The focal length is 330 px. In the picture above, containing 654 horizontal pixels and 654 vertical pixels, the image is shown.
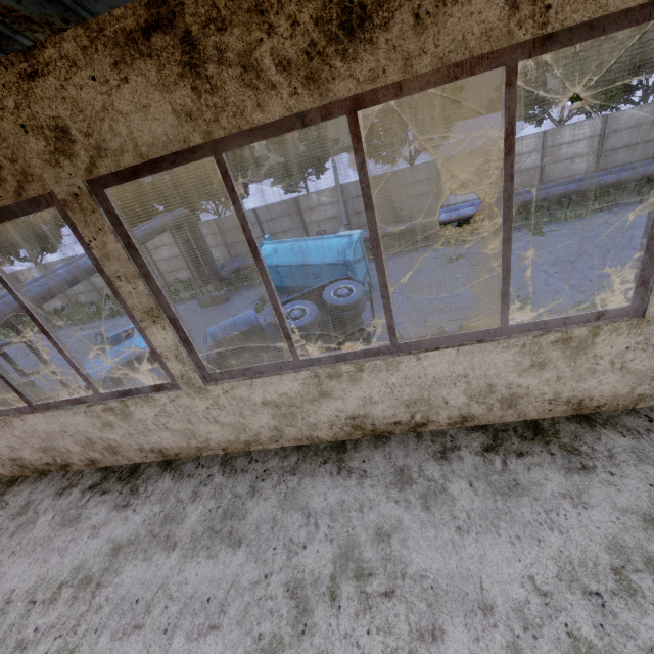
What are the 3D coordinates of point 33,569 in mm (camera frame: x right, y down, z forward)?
(-2269, 1874, 2525)

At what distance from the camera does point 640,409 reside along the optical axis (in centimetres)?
236

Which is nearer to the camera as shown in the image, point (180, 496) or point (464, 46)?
point (464, 46)

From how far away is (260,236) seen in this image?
881 inches

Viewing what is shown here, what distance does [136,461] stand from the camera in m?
3.19

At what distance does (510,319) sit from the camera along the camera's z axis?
11070 mm

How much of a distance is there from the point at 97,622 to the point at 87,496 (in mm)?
1223

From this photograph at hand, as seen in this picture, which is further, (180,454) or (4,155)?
(180,454)

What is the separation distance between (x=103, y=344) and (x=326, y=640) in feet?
36.1

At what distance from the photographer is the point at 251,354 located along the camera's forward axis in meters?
10.4

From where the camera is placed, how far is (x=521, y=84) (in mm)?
18406

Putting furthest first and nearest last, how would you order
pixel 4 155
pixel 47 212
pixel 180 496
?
pixel 47 212 → pixel 180 496 → pixel 4 155

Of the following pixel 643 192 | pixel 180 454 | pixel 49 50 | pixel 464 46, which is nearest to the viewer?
pixel 464 46

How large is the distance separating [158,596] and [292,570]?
911 mm

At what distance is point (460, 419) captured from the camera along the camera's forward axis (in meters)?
2.57

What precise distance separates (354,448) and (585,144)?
23.9 meters

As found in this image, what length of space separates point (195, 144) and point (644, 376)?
3151mm

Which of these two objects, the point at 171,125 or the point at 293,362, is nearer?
the point at 171,125

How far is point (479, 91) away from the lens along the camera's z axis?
72.3 meters

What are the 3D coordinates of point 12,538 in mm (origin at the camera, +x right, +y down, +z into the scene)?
(-2718, 1825, 2828)

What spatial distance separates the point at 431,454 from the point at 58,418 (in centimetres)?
323

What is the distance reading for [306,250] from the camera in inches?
593

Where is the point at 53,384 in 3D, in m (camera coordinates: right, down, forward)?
(-13.14, 2.78, 15.72)
